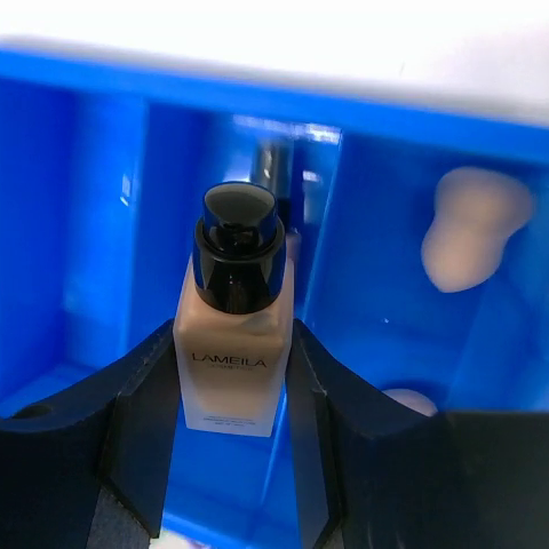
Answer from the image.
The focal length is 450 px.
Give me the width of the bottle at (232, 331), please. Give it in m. Roughly 0.032 m.
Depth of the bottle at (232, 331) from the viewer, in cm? Maybe 12.0 cm.
